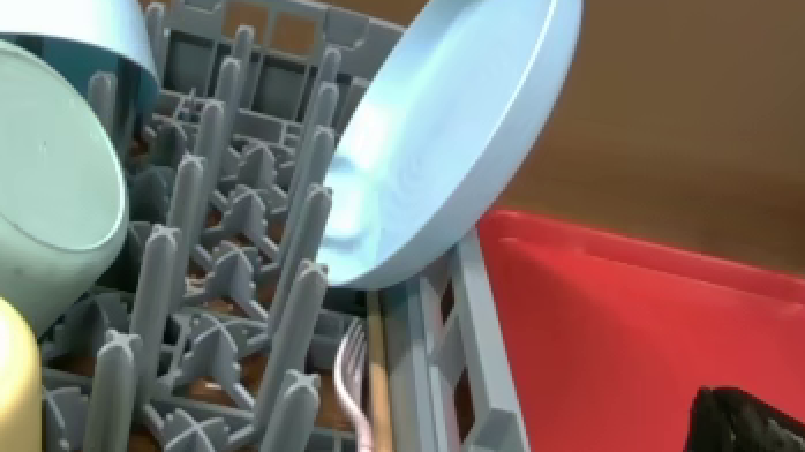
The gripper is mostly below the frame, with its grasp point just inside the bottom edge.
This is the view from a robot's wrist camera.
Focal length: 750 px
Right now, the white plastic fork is 226 mm from the gripper tips.
